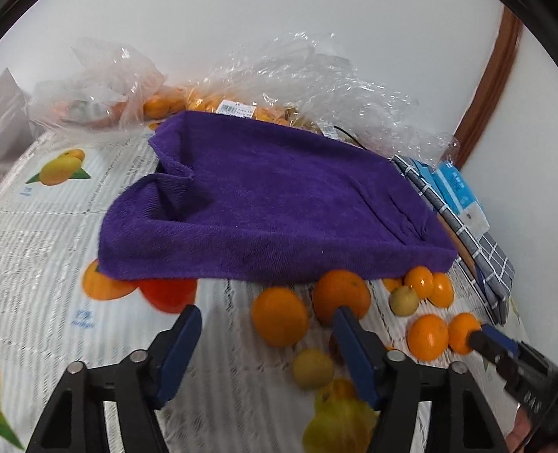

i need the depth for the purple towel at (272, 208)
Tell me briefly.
The camera is 215 mm from the purple towel at (272, 208).

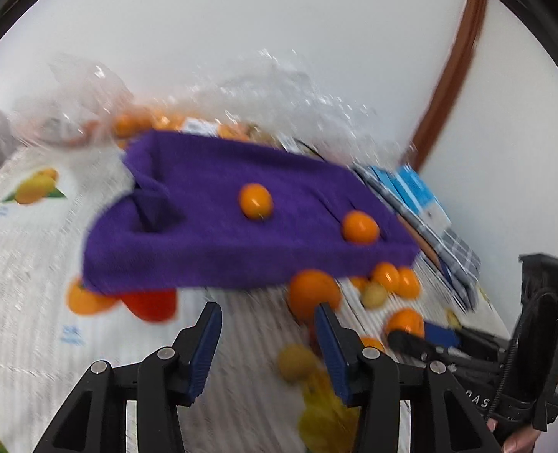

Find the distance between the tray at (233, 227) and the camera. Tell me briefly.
Roughly 212 mm from the viewpoint.

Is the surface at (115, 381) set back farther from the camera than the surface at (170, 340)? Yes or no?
no

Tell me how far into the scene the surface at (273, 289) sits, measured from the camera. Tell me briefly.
The depth is 181 mm.

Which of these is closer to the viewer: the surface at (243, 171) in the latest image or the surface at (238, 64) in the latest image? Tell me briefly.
I'd say the surface at (243, 171) in the latest image.

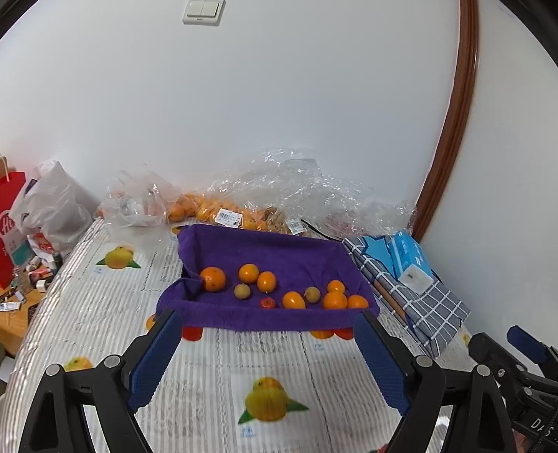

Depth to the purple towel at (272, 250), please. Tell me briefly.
Maybe 490 mm.

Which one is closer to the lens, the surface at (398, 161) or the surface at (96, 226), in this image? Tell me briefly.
That would be the surface at (96, 226).

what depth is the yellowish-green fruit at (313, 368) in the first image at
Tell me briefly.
110 mm or so.

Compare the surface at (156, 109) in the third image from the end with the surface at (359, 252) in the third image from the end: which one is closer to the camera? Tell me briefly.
The surface at (359, 252) in the third image from the end, I think.

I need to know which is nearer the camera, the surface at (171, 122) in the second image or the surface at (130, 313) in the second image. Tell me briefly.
The surface at (130, 313) in the second image, by the look of it.

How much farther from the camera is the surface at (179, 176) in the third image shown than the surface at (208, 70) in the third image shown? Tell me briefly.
Roughly 107 mm farther from the camera.

